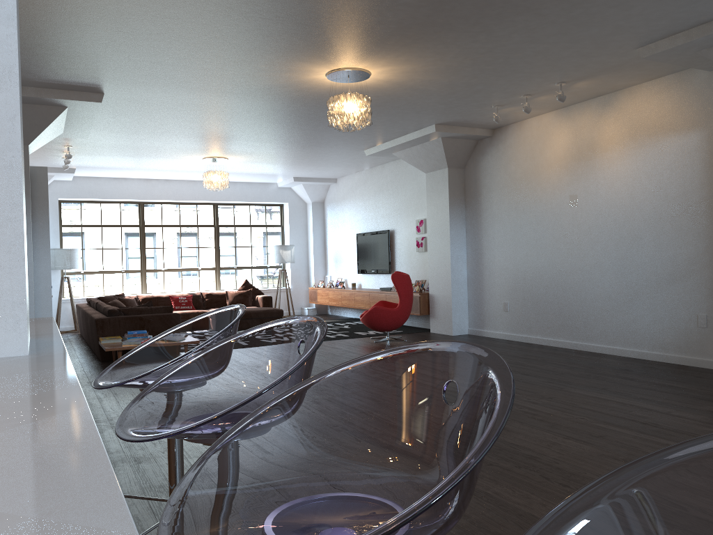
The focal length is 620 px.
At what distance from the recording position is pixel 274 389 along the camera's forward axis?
1.26 metres

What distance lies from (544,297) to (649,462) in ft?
25.6

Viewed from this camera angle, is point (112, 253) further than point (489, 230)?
Yes

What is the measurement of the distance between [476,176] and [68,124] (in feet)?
18.2

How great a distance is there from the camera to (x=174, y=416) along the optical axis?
148 cm

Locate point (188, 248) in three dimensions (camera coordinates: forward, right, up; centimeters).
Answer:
(1331, -363, 41)

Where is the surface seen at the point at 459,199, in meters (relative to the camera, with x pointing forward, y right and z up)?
(9.43, 1.58, 1.04)

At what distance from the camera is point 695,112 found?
6138 mm

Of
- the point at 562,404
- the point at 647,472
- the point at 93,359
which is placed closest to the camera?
the point at 647,472

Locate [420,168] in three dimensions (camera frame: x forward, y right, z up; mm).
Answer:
(9846, 1027, 1571)

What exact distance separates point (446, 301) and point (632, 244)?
3209mm

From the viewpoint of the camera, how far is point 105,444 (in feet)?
13.3

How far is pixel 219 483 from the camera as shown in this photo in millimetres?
954

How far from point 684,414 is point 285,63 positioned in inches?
172

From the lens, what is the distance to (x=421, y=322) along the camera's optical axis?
10.6m

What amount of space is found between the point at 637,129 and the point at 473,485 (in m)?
6.89

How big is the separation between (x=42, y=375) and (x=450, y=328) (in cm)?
805

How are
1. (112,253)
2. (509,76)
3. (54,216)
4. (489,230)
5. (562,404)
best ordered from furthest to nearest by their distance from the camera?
(112,253) → (54,216) → (489,230) → (509,76) → (562,404)

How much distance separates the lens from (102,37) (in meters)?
4.90

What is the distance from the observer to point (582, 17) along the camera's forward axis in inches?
188

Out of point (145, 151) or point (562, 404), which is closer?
point (562, 404)

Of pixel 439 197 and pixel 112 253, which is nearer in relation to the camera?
pixel 439 197

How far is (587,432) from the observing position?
13.1 ft
